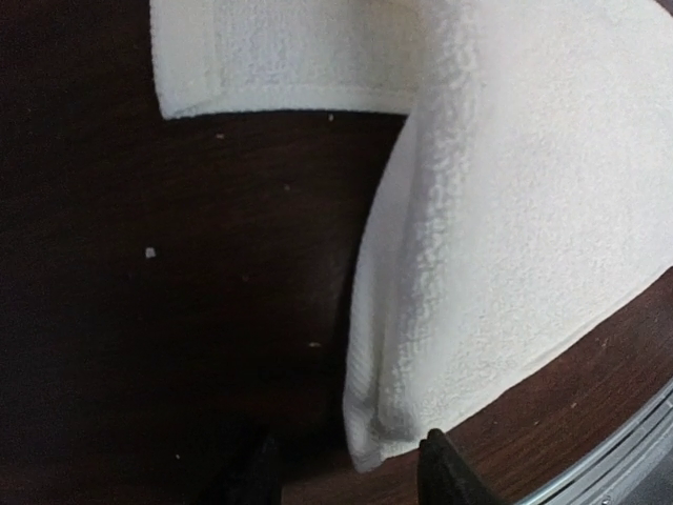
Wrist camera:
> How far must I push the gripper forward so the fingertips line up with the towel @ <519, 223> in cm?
3.5
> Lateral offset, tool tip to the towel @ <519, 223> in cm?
right: 5.3
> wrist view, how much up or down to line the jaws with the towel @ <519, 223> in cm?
up: 5.6
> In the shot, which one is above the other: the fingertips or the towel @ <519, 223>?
the towel @ <519, 223>
